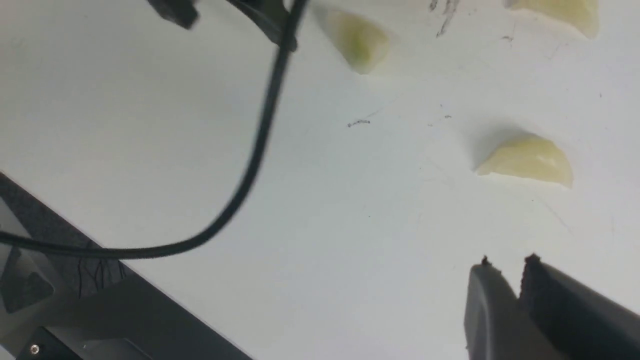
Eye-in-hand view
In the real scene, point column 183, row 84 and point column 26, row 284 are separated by 33.7 cm, point to point.
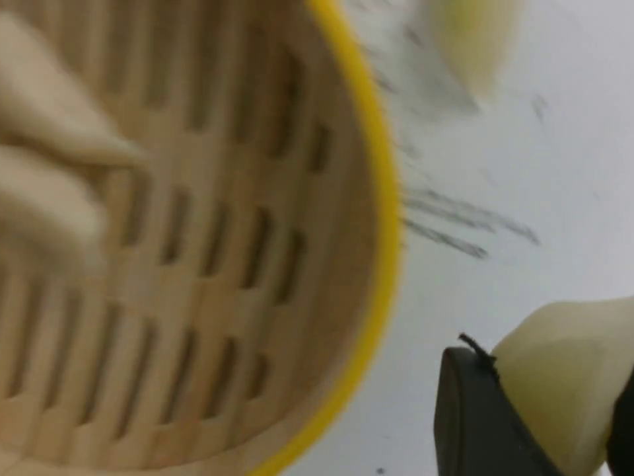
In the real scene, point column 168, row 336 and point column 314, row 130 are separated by 9.3 cm, point to point.
